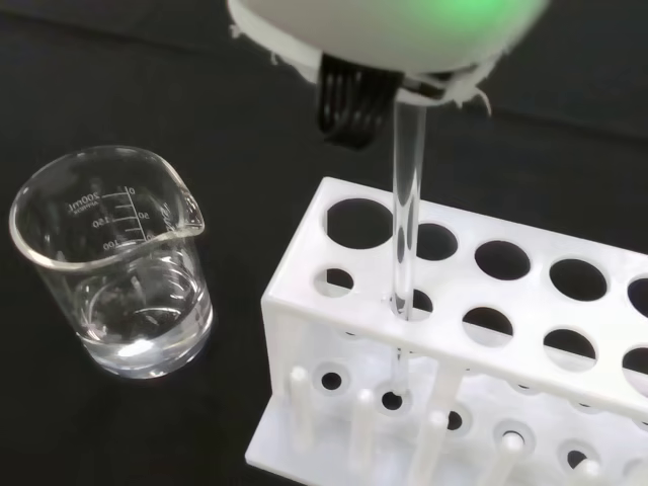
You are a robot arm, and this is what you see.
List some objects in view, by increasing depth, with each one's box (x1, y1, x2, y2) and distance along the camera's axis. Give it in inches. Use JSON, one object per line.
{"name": "white test tube rack", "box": [246, 179, 648, 486], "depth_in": 8.4}
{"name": "glass beaker", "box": [9, 146, 214, 379], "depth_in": 12.0}

